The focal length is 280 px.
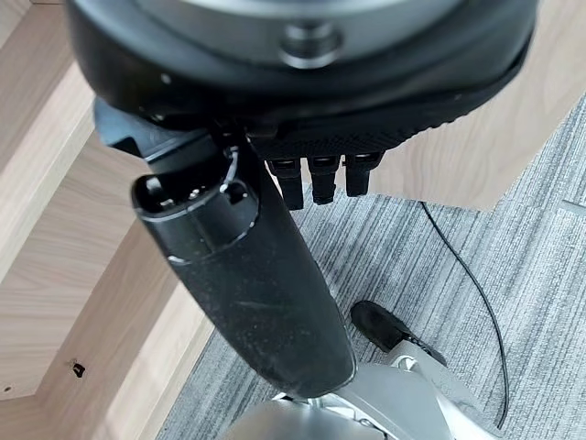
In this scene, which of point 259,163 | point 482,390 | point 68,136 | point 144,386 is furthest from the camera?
point 144,386

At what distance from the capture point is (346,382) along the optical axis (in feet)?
0.42

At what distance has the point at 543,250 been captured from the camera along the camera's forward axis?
20.34 inches

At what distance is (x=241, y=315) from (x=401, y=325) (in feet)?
1.71

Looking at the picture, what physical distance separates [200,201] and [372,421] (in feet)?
0.51

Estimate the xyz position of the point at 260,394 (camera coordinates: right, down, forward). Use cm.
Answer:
(-6.7, 35.8, 60.0)

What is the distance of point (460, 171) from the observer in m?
0.40

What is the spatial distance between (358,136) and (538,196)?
26.41 inches

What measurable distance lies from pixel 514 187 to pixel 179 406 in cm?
87.3

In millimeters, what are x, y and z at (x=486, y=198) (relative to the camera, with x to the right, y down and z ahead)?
(327, -50, 468)

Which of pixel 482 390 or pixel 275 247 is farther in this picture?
pixel 482 390

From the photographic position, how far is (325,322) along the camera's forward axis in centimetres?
10.0

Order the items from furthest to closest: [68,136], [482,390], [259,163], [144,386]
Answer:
[144,386], [482,390], [68,136], [259,163]

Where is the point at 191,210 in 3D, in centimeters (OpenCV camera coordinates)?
(-2.4, -0.4, 6.6)

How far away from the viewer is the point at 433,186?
1.533 ft

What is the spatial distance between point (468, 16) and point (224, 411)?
2.422 ft

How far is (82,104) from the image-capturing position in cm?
32.2

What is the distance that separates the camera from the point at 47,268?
0.59 m

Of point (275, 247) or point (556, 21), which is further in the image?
point (556, 21)

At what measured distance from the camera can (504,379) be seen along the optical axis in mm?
483

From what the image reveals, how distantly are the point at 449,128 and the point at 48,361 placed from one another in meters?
0.95

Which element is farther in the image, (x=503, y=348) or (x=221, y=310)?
(x=503, y=348)

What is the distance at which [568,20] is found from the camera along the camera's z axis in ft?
0.61
